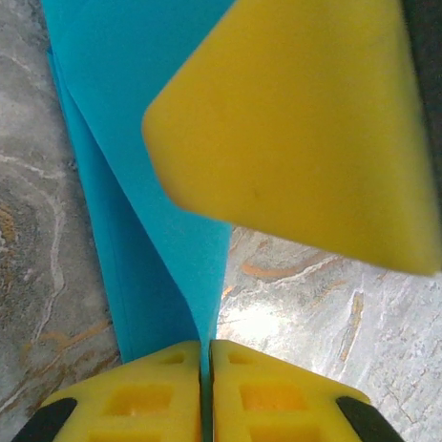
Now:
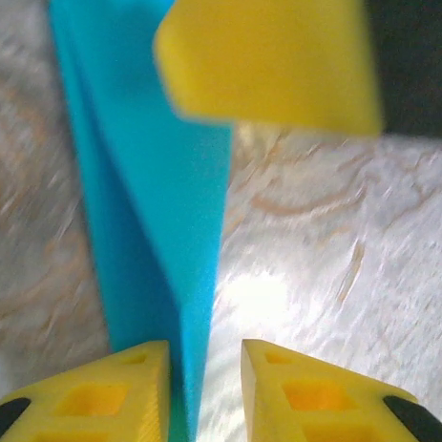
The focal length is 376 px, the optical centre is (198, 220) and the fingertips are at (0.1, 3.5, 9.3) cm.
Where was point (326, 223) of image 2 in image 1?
[320, 279]
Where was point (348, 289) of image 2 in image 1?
[350, 347]
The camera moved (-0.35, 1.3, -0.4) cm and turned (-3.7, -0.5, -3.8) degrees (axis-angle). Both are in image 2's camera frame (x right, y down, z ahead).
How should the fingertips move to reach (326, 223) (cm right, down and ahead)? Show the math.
Same point in image 1: (320, 279)
Lens distortion: small
Corrected for the turn = (320, 279) rotated by (3.7, 0.5, 3.8) degrees = (319, 262)
Disparity in y = 262 − 223 = 39 px
Pixels from centre = 262 − 220 = 42 px
Depth = (focal length × move down − pixels from centre × move ahead) / disparity = (376 × 1.3 − 42 × (-0.4)) / 39 = (488.8 − (-16.8)) / 39 = 505.6 / 39 = 13.0 cm
Right of the camera = (x − centre x) × depth / focal length = (326 − 198) × 13.0 / 376 = 4.4 cm
Down from the camera = (y − centre y) × depth / focal length = (223 − 220) × 13.0 / 376 = 0.1 cm
From the fingertips = (right, down, depth) − fingertips = (4.4, 0.1, 13.0) − (0.1, 3.5, 9.3) = (4.3, -3.4, 3.7) cm
Is that point where the fingertips would close? no
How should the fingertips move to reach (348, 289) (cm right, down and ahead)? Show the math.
Same point in image 1: (350, 347)
Lens distortion: small
Corrected for the turn = (350, 347) rotated by (3.7, 0.5, 3.8) degrees = (343, 331)
Disparity in y = 331 − 289 = 42 px
Pixels from centre = 331 − 220 = 111 px
Depth = (focal length × move down − pixels from centre × move ahead) / disparity = (376 × 1.3 − 111 × (-0.4)) / 42 = (488.8 − (-44.4)) / 42 = 533.2 / 42 = 12.7 cm
Right of the camera = (x − centre x) × depth / focal length = (348 − 198) × 12.7 / 376 = 5.1 cm
Down from the camera = (y − centre y) × depth / focal length = (289 − 220) × 12.7 / 376 = 2.3 cm
From the fingertips = (right, down, depth) − fingertips = (5.1, 2.3, 12.7) − (0.1, 3.5, 9.3) = (5.0, -1.2, 3.4) cm
Is that point where the fingertips would close? no
